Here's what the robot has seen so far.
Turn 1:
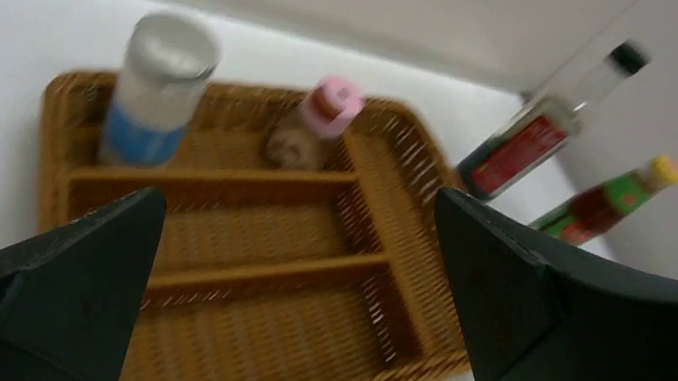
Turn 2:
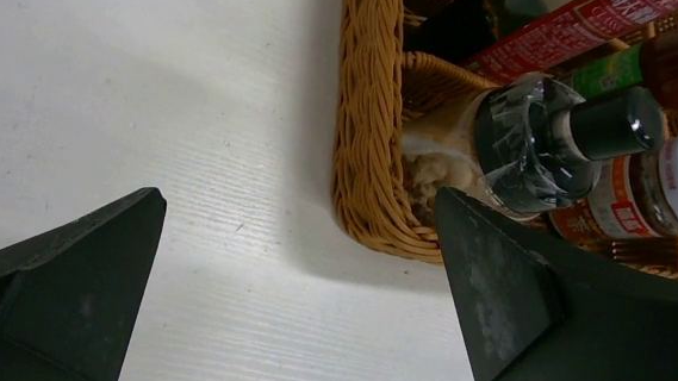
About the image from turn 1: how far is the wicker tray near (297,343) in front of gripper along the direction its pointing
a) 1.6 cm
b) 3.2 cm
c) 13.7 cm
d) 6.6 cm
b

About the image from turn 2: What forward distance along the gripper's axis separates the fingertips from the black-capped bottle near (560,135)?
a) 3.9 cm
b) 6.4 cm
a

